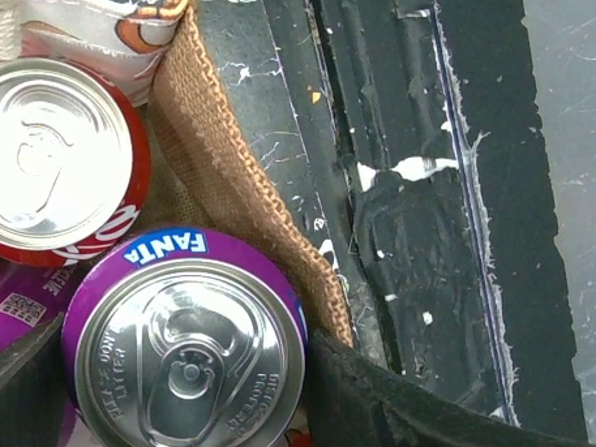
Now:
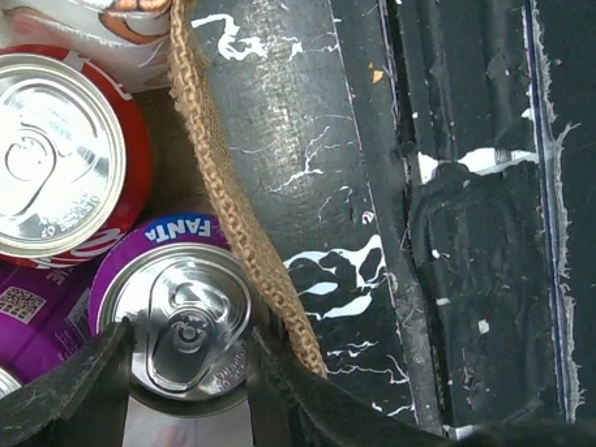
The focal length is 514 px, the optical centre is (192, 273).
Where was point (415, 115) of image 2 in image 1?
[352, 130]
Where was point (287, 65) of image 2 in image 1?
[237, 88]
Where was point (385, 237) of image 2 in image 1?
[335, 242]
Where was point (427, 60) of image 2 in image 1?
[358, 82]
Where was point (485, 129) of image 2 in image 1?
[412, 141]
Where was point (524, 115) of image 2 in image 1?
[443, 127]
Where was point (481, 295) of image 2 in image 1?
[423, 289]
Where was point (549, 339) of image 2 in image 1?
[484, 325]
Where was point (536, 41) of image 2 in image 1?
[446, 63]
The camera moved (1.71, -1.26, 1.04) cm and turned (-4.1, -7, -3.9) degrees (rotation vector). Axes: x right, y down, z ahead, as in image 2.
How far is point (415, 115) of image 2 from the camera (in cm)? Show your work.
Match in image 1: (352, 130)
Lens distortion: small
Without the rotation = (352, 130) rotated by (4.1, 7, 3.9) degrees = (440, 96)
Parallax in x = 440 - 415 = 25 px
Pixels from centre = 440 - 192 = 248 px
Depth = (focal length * move right - pixels from centre * move ahead) / parallax = (514 * 1.71 - 248 * 1.04) / 25 = (878.94 - 257.92) / 25 = 621.02 / 25 = 24.8 cm
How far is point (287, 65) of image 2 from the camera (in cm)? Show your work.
Match in image 1: (237, 88)
Lens distortion: small
Without the rotation = (237, 88) rotated by (4.1, 7, 3.9) degrees = (318, 47)
Parallax in x = 318 - 287 = 31 px
Pixels from centre = 318 - 192 = 126 px
Depth = (focal length * move right - pixels from centre * move ahead) / parallax = (514 * 1.71 - 126 * 1.04) / 31 = (878.94 - 131.04) / 31 = 747.9 / 31 = 24.1 cm
